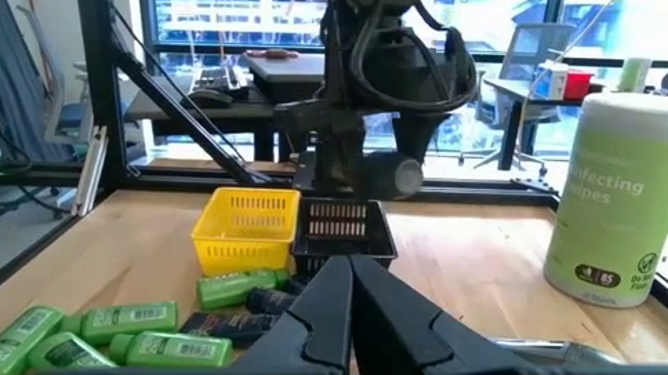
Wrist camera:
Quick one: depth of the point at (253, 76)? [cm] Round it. 127
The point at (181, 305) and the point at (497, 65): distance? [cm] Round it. 353
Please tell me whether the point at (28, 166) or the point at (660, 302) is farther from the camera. point at (28, 166)
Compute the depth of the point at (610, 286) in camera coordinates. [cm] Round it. 47
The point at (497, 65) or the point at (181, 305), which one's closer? point at (181, 305)
